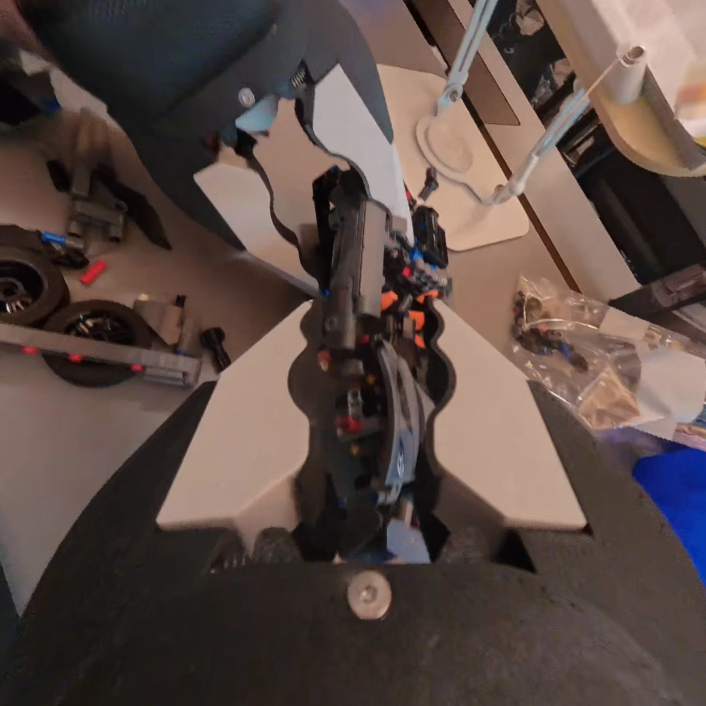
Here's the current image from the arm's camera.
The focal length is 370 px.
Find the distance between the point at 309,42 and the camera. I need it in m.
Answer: Approx. 0.138 m.
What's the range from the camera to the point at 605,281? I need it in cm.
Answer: Approx. 46.5 cm.
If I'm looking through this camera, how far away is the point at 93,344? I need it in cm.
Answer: Approx. 17.7 cm.
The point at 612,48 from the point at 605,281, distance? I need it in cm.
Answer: Approx. 32.9 cm.
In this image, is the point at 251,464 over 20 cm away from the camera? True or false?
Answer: False.
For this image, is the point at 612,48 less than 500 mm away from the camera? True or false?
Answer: True.
